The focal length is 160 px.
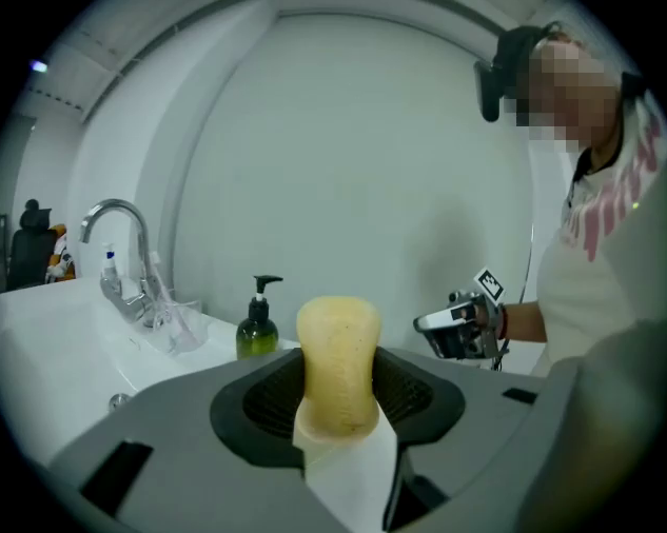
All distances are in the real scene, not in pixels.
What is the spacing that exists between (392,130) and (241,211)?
0.563 meters

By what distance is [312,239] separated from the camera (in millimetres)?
462

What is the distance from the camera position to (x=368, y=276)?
1.543ft

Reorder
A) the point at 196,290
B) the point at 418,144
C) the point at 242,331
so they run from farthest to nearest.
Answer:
the point at 196,290, the point at 418,144, the point at 242,331

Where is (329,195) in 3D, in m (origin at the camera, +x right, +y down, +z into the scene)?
(-0.013, -0.211, 0.447)

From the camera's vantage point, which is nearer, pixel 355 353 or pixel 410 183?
pixel 355 353

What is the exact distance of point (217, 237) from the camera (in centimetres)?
46.6

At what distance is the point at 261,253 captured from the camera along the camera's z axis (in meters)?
0.469

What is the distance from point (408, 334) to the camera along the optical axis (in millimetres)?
489

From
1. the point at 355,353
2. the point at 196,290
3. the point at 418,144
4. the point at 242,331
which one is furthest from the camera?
the point at 196,290

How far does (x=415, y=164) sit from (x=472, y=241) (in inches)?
13.04

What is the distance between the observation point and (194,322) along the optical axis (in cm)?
26.4

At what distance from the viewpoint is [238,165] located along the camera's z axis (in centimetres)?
44.0

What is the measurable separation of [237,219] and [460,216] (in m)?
0.744

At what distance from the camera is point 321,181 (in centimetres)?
44.3

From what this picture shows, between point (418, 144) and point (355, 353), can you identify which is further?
point (418, 144)

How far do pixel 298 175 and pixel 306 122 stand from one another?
0.662ft

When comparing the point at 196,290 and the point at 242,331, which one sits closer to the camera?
the point at 242,331

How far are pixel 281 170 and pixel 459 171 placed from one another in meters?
0.609

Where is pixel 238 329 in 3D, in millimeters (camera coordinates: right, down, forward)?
(-134, 89, 197)

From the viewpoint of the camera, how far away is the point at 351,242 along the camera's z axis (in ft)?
1.513

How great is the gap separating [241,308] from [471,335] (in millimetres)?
617

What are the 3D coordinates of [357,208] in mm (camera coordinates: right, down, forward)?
(71, -173, 450)
